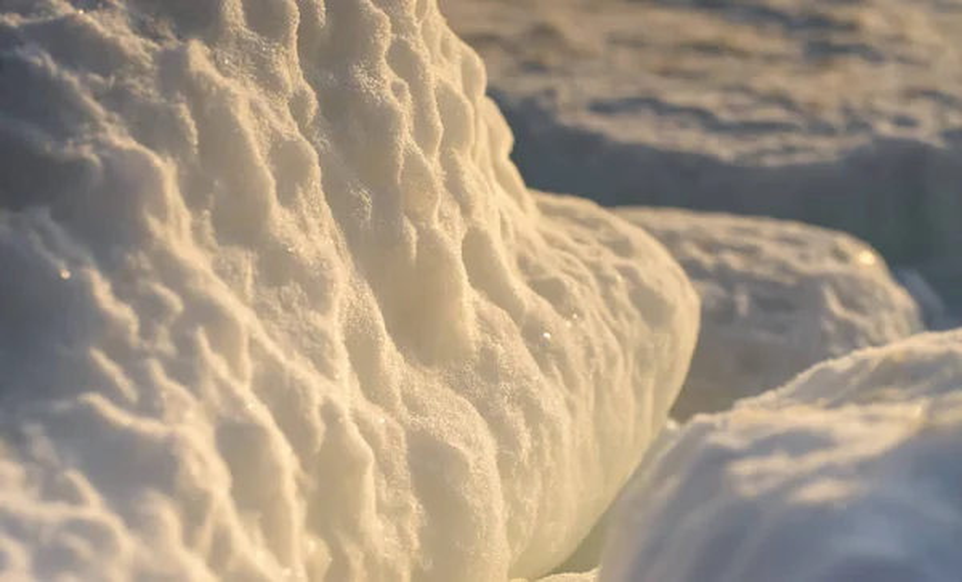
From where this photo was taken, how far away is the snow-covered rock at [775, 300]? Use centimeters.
205 cm.

